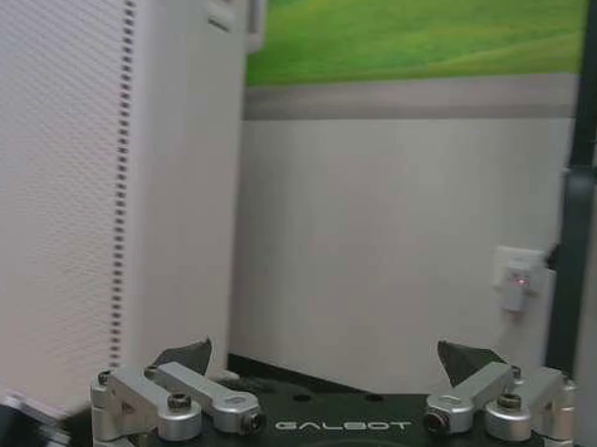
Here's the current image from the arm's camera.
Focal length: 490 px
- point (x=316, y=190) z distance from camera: 47.0 inches
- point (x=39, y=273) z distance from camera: 34.4 inches
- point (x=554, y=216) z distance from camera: 36.5 inches
